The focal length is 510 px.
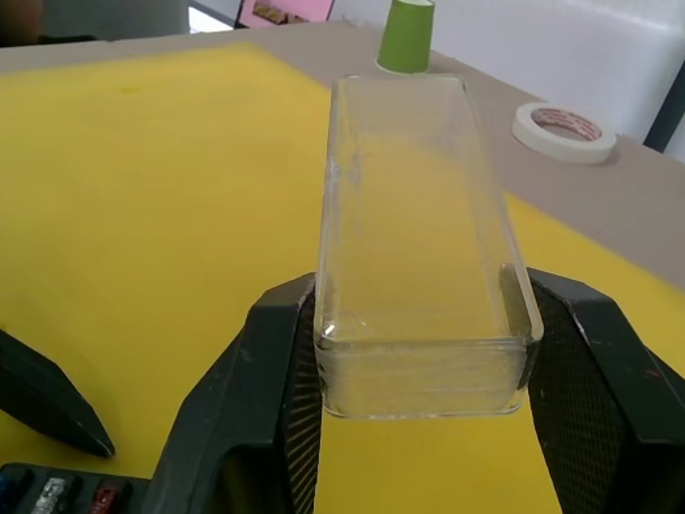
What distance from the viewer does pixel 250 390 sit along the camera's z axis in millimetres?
64

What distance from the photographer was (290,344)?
0.229 feet

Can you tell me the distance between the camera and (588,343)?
0.066m

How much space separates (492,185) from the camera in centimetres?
11.5

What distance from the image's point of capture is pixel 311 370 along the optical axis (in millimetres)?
78

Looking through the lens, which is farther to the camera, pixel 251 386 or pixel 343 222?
pixel 343 222

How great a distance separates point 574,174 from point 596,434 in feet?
1.591

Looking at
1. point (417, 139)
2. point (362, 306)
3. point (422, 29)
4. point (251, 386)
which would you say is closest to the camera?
point (251, 386)

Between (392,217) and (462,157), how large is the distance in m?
0.029

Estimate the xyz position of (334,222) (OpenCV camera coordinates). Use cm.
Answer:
(-0.2, -0.7, 10.5)

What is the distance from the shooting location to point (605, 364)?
0.063 metres

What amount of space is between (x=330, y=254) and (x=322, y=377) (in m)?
0.025

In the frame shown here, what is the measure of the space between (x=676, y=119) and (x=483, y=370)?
99.7 centimetres

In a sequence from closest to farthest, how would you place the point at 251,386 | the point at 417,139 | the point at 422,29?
1. the point at 251,386
2. the point at 417,139
3. the point at 422,29

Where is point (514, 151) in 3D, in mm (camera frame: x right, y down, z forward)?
(178, -109, 519)

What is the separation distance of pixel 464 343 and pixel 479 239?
30 millimetres

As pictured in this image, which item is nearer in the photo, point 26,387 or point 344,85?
point 344,85

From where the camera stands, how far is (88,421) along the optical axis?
0.661ft

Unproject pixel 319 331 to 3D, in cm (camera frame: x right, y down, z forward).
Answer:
(-0.3, 1.1, 7.9)

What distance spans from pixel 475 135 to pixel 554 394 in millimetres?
74

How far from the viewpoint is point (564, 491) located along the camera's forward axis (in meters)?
0.074

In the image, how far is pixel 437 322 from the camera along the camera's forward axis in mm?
86

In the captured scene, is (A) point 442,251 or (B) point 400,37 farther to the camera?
(B) point 400,37
